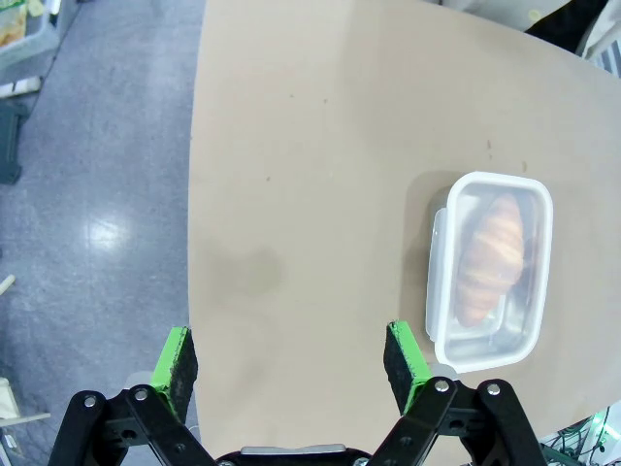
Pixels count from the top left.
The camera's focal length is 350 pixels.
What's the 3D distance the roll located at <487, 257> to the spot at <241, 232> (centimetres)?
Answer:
about 26.6 cm
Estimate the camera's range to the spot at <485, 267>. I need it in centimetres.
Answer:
about 35.7 cm
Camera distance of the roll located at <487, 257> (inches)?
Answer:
about 14.0 in
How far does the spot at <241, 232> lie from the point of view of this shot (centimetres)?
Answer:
about 32.9 cm
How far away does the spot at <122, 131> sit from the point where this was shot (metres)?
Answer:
about 1.105 m
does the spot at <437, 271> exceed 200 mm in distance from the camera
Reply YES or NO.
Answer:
YES
